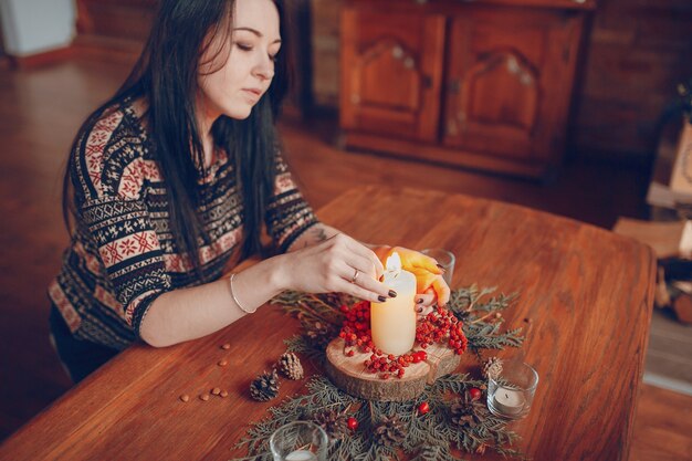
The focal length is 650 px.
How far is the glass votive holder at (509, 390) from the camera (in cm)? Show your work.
Opposite edges: (513, 360), (513, 419)
Real size ~ 8.4 cm
Size in the image = 419 - 360 = 59 px
Distance from the camera = focal length * real size / size in the image = 650 * 8.4 / 59 = 92.5 cm
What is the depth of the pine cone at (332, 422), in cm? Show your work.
Opposite edges: (313, 420), (347, 420)
Real size ~ 4.5 cm
Size in the image = 347 - 313 = 34 px
Distance from the camera = focal length * real size / size in the image = 650 * 4.5 / 34 = 86.0 cm
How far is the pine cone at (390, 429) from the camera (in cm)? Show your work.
Opposite edges: (373, 431), (406, 431)
Real size ~ 4.4 cm
Size in the image = 406 - 373 = 33 px
Distance from the camera = focal length * real size / size in the image = 650 * 4.4 / 33 = 86.7 cm
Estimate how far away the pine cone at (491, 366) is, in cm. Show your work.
Opposite edges: (492, 357), (492, 378)
Real size ~ 3.2 cm
Size in the image = 378 - 357 = 21 px
Distance from the camera = focal length * real size / size in the image = 650 * 3.2 / 21 = 99.0 cm
